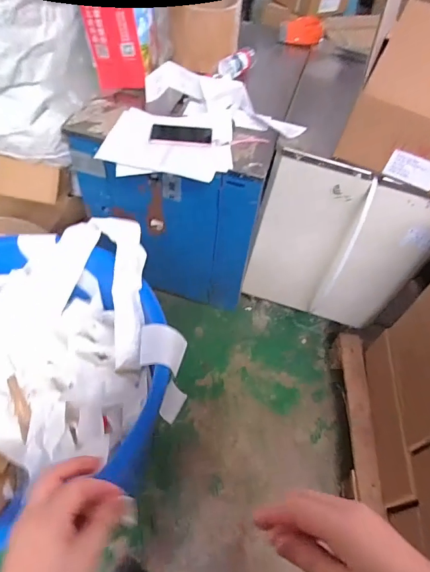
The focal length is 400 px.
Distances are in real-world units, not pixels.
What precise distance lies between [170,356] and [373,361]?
0.816m

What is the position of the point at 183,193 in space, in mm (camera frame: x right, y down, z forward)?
(-89, -261, 1126)

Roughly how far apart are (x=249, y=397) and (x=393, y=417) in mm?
485

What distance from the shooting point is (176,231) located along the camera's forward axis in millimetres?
1260

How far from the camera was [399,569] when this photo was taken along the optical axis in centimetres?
25.9

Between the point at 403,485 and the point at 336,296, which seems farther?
the point at 336,296

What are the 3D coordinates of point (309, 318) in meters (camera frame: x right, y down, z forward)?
(0.382, 0.129, 1.604)

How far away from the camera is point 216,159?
100.8cm

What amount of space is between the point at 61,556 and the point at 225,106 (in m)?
1.089

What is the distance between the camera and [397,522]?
109.9 centimetres

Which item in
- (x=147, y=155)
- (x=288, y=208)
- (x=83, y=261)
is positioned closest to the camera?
(x=83, y=261)

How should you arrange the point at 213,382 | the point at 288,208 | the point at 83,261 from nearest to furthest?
the point at 83,261, the point at 288,208, the point at 213,382

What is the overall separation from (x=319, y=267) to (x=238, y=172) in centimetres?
47.0

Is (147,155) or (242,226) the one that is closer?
(147,155)

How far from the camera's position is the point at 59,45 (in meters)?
1.079

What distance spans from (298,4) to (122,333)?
154.9 centimetres

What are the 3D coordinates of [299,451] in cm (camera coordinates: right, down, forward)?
(28.9, 56.7, 136.4)

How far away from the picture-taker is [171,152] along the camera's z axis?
1003 mm

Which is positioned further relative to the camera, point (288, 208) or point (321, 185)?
point (288, 208)

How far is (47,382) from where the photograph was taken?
785mm

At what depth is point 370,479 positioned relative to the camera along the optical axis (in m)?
1.166

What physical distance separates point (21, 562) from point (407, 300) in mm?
1257

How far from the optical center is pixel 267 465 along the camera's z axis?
136.0 cm
